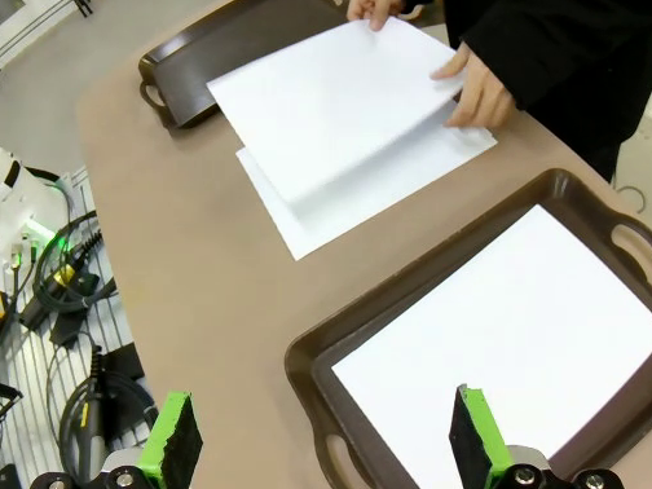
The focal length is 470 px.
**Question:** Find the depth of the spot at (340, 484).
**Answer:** About 39.0 cm

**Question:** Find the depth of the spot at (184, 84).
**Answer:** About 78.9 cm

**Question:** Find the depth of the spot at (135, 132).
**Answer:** About 76.5 cm

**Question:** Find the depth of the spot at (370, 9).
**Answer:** About 62.7 cm

